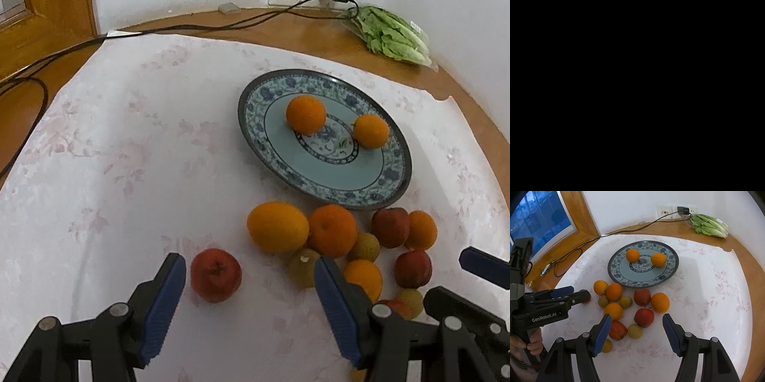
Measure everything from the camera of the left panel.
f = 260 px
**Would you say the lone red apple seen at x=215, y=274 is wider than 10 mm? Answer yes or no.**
yes

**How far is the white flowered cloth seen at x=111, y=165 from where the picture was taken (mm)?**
Looking through the camera, the white flowered cloth seen at x=111, y=165 is about 185 mm away.

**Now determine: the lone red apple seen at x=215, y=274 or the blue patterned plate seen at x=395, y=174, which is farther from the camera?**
Of the lone red apple seen at x=215, y=274 and the blue patterned plate seen at x=395, y=174, the one sitting further away is the blue patterned plate.

